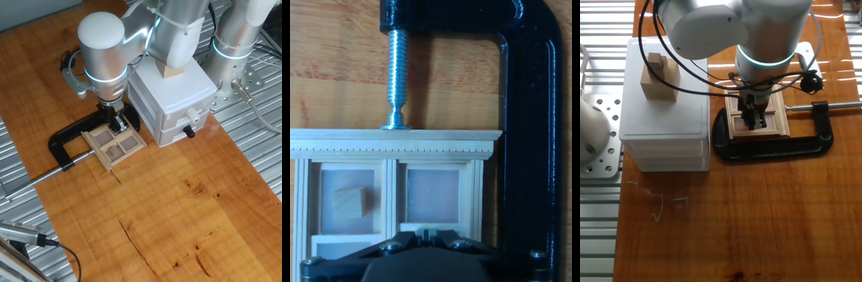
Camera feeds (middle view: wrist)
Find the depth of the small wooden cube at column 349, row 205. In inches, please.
Estimated at 9.9 inches.
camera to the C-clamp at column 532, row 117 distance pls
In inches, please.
Close to 10.4 inches.
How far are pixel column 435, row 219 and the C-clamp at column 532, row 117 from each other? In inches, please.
Roughly 4.2 inches.
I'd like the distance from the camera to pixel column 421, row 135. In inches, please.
About 9.9 inches.
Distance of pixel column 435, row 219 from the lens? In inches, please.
The camera is 10.7 inches from pixel column 435, row 219.
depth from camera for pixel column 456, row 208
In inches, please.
Maybe 10.7 inches.
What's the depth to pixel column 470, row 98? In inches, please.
It's roughly 10.8 inches from the lens.
